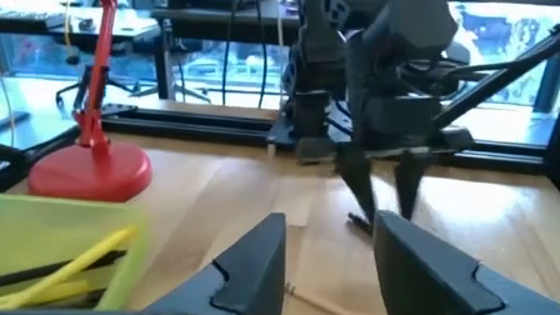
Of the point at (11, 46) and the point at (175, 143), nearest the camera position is the point at (175, 143).
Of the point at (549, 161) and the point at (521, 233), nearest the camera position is the point at (521, 233).
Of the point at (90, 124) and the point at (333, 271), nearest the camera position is the point at (333, 271).
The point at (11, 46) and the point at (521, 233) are 170 inches apart.
